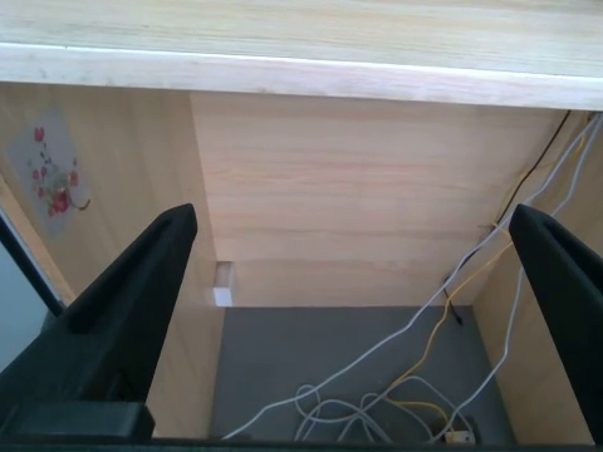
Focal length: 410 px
Prompt: Can you tell how far pixel (457, 65) is from the camera? Give it in centimeters. Answer in a sentence.
Response: It's 18.3 cm away.

Prompt: For this image, determine the depth of pixel (400, 152). Give it in centimeters. Tell me briefly.
Response: Estimated at 81.1 cm.

Prompt: how far away is pixel (589, 317) from the camera in this shot
Give it in centimeters. Tell me briefly.
Response: Roughly 9.2 cm from the viewpoint.

Prompt: Estimate depth: pixel (182, 59). Give it in centimeters. Answer in a sentence.
Response: The depth is 18.4 cm.

Prompt: Give me the depth of pixel (501, 185). Give it in centimeters. Tell me briefly.
Response: Looks like 87.8 cm.

Prompt: Give me the depth of pixel (417, 286). Give it in centimeters. Answer in a sentence.
Response: It's 113.3 cm away.

Prompt: Estimate depth: pixel (505, 26). Give it in centimeters. Tell me briefly.
Response: Somewhere near 20.9 cm.

Prompt: Say how far pixel (417, 286) is from pixel (457, 65). Give it in centimeters. Tell me briefly.
Response: 101.3 cm

